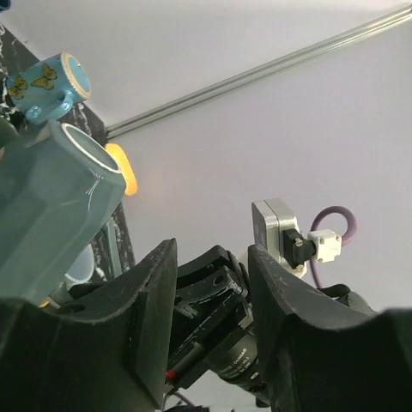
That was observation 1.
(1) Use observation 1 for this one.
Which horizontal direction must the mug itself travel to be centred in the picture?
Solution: right
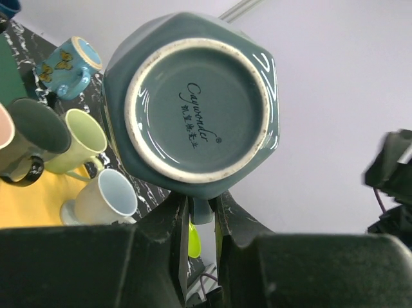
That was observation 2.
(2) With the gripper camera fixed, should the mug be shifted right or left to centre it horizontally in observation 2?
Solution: right
